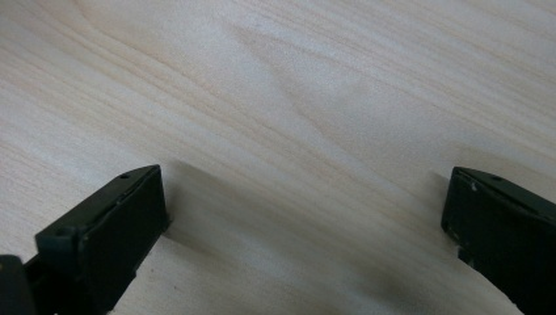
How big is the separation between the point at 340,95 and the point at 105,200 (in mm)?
76

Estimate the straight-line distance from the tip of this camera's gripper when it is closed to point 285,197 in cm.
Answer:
1.7

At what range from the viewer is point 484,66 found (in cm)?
9.7

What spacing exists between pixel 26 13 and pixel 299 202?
0.115 m

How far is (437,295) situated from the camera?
9.6 centimetres

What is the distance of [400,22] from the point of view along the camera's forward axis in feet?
0.320

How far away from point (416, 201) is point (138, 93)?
102 mm

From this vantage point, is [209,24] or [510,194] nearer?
[510,194]

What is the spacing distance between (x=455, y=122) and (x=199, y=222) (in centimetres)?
9.4

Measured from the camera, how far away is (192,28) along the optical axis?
98 millimetres

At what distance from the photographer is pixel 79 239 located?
0.053m

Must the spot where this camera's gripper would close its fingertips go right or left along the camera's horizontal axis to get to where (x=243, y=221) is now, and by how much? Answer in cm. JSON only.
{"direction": "left", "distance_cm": 2.0}

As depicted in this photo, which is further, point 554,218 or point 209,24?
point 209,24

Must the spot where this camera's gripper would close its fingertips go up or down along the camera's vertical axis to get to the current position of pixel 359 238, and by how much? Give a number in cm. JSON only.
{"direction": "down", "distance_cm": 1.9}

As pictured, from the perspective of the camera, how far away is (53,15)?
9.9 centimetres

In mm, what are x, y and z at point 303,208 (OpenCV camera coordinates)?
(9, 17, 97)

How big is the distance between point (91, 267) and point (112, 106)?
6.1 centimetres

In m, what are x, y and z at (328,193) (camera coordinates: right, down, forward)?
(0.018, 0.012, 0.097)

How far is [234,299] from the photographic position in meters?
0.096

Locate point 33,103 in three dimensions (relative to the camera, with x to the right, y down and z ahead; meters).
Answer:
(-0.085, -0.019, 0.098)

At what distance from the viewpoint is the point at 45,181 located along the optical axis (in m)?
0.098

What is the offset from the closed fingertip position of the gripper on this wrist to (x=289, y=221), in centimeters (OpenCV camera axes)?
(-0.5, 1.3, -1.6)

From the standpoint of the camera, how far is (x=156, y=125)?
0.098 m
